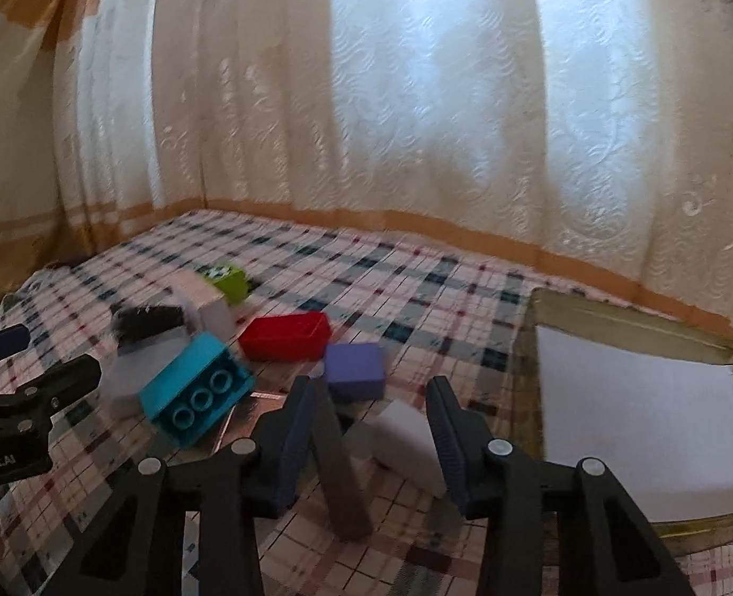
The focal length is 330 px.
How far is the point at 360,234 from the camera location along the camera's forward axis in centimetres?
45.2

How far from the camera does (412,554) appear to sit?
0.384ft

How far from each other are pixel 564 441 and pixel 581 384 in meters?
0.059

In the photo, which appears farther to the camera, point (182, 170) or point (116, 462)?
point (182, 170)

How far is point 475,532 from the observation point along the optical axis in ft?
0.410

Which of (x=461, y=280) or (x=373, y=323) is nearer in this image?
(x=373, y=323)

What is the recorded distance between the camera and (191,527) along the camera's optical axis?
0.122 metres

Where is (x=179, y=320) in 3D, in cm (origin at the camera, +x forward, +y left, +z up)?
(24.2, 15.8, -1.8)

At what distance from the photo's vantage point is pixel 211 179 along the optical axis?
54.4 centimetres

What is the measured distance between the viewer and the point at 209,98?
0.448 metres

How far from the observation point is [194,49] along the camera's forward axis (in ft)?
1.312

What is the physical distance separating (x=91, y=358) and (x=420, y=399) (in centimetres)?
20.0

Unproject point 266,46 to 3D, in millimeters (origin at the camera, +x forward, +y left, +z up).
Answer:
(365, 151, 378)

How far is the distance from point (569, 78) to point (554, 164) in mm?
108

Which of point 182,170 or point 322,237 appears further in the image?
point 182,170

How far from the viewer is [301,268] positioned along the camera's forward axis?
1.212 ft

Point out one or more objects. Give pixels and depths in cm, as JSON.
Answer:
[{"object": "purple block", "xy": [356, 372], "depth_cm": 20.4}, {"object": "red brick", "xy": [285, 337], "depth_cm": 22.0}, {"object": "black-bristled brush", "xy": [151, 321], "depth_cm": 21.3}, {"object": "dark brown bar", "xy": [340, 475], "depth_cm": 14.0}, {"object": "turquoise brick", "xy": [197, 394], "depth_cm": 16.0}, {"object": "white block", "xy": [406, 444], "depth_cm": 14.6}]

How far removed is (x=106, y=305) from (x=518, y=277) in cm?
49.0
